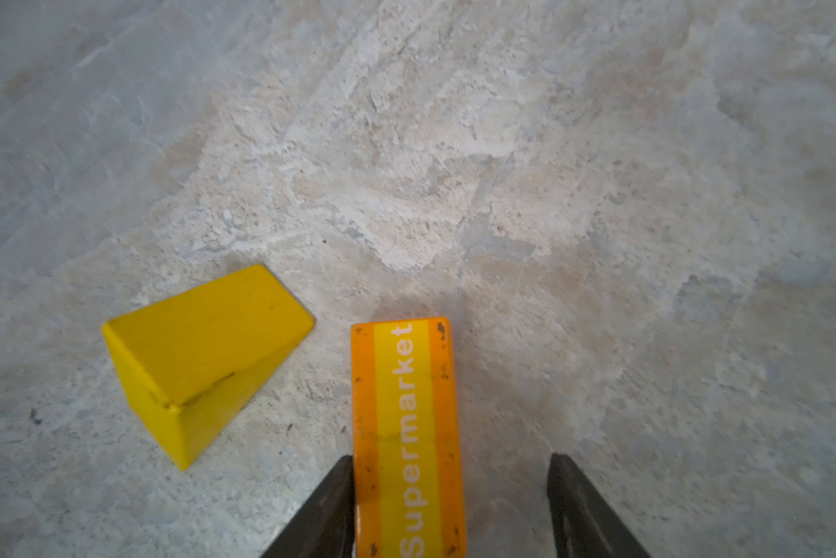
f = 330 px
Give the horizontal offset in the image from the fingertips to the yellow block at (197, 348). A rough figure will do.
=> 7 cm to the left
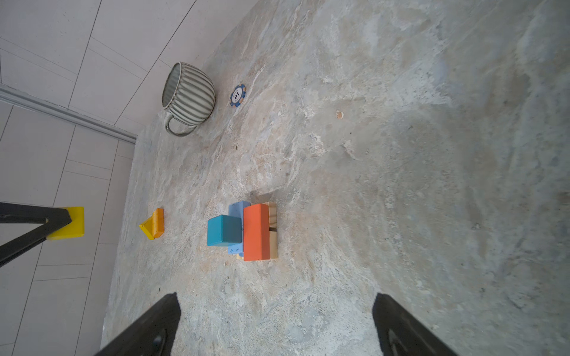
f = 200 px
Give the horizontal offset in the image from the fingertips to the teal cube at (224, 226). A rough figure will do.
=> 5 cm to the left
